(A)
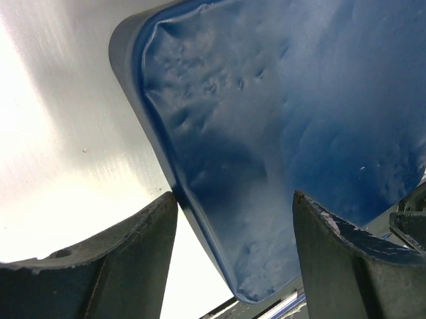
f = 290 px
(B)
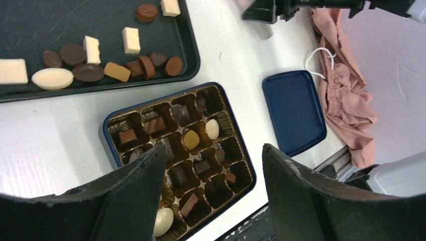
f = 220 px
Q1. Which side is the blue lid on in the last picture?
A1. right

